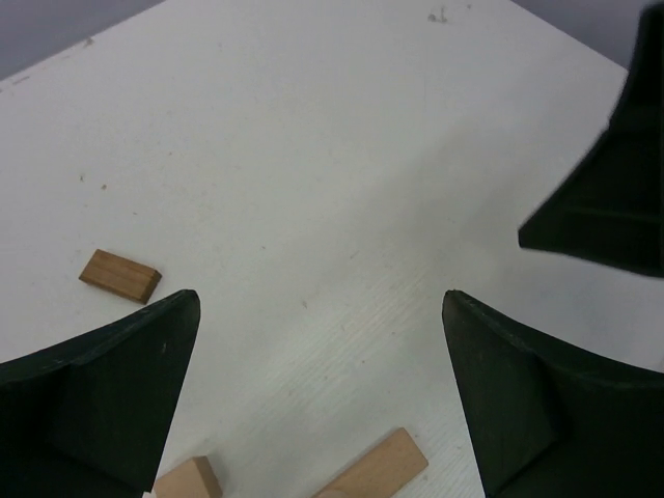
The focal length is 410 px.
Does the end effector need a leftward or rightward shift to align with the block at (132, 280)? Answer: In the photo, the block at (132, 280) is found to the left of the gripper.
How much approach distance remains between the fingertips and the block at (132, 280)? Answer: Measured along the approach axis, the fingertips are short of the block at (132, 280) by 13 centimeters.
